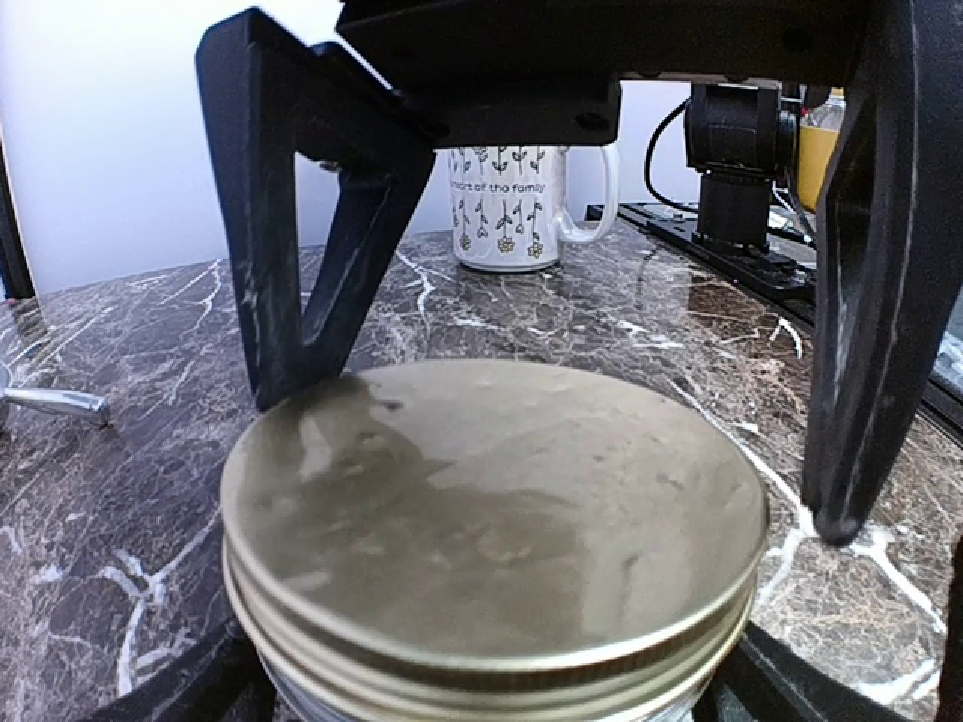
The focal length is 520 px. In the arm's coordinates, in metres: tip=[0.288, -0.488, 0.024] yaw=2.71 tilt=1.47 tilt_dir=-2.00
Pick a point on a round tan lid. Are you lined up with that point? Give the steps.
Round tan lid: at (479, 515)
Going straight down, the gripper lands at: (481, 637)
Error right in the picture ≈ 0.001 m
Error up in the picture ≈ -0.009 m (measured parallel to the ground, though from here the point appears above the landing spot)
Picture right, in the arm's axes = (cos(yaw), sin(yaw)) = (cos(2.71), sin(2.71)) = (-0.908, 0.418)
Picture up, in the arm's axes = (-sin(yaw), cos(yaw)) = (-0.418, -0.908)
Move = error right × picture right + error up × picture up = 0.001 × (-0.908, 0.418) + (-0.009) × (-0.418, -0.908) = (0.003, 0.009) m
New position = tip + move = (0.288, -0.488) + (0.003, 0.009) = (0.291, -0.479) m
Distance to move = √(0.003² + 0.009²) = 0.009 m
Lined up (within 0.02 m)? 0.009 < 0.02, so yes
